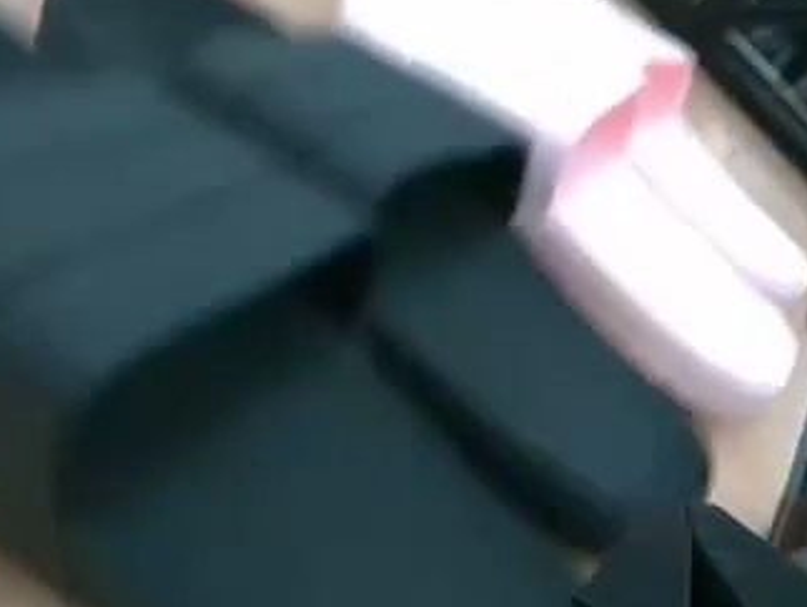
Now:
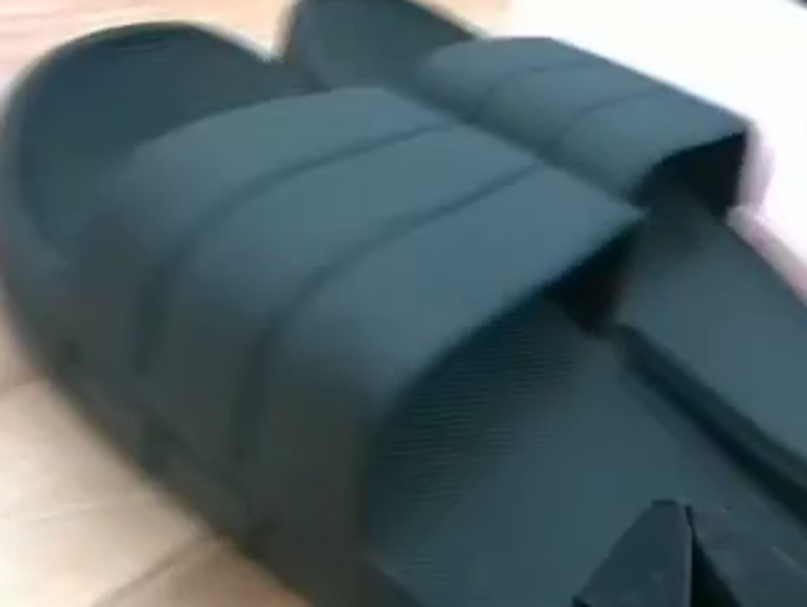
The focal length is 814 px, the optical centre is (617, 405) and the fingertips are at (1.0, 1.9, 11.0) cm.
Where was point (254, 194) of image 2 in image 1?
out of view
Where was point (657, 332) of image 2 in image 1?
[409, 328]
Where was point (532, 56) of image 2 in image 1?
[299, 58]
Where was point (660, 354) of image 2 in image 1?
[408, 349]
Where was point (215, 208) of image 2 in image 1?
out of view
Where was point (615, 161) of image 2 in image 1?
[369, 171]
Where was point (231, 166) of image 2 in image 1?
out of view
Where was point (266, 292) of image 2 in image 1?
out of view
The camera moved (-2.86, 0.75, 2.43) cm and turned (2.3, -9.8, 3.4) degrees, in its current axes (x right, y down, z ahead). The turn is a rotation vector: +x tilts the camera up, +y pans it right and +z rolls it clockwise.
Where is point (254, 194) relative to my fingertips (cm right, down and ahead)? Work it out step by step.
In image 1: out of view, so can't triangulate
Estimated depth ≈ 13.8 cm
Right of the camera = (x − centre x) × depth / focal length = (254 − 617) × 13.8 / 814 = -6.2 cm
Down from the camera = (y − centre y) × depth / focal length = (194 − 405) × 13.8 / 814 = -3.6 cm
Offset = (right, down, depth) − fingertips = (-6.2, -3.6, 13.8) − (1.0, 1.9, 11.0) = (-7.2, -5.5, 2.8) cm
Between the fingers? no
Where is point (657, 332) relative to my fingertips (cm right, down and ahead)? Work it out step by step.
In image 1: (409, 328)
Lens distortion: small
With the camera's turn undone = (409, 328) rotated by (-2.3, 9.8, -3.4) degrees = (550, 371)
Shift in x = 550 − 657 = -107 px
Pixels from centre = 550 − 617 = -67 px
Depth = (focal length × move right − pixels from centre × move ahead) / shift = (814 × (-2.86) − (-67) × 2.43) / (-107) = (-2328.04 − (-162.81)) / (-107) = -2165.23 / (-107) = 20.2 cm
Right of the camera = (x − centre x) × depth / focal length = (657 − 617) × 20.2 / 814 = 1.0 cm
Down from the camera = (y − centre y) × depth / focal length = (332 − 405) × 20.2 / 814 = -1.8 cm
Offset = (right, down, depth) − fingertips = (1.0, -1.8, 20.2) − (1.0, 1.9, 11.0) = (0.0, -3.7, 9.2) cm
Between the fingers? no
